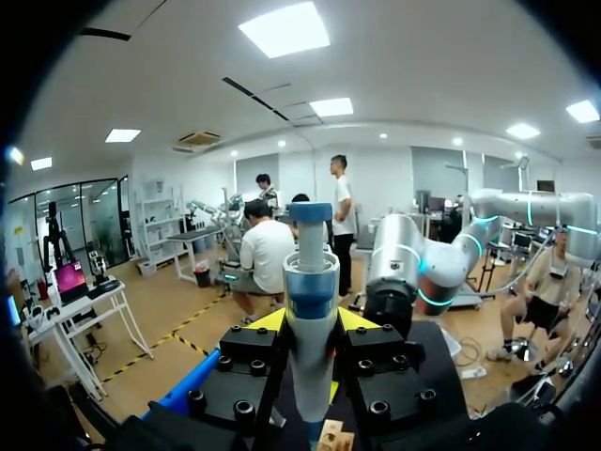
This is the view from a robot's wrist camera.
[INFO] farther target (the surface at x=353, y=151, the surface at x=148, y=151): The surface at x=353, y=151
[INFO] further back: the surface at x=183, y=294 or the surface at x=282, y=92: The surface at x=183, y=294
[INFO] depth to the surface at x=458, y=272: 29 cm
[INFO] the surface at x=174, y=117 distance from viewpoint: 208 cm
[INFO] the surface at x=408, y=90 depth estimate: 185 cm
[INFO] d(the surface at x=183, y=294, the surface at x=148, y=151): 331 cm
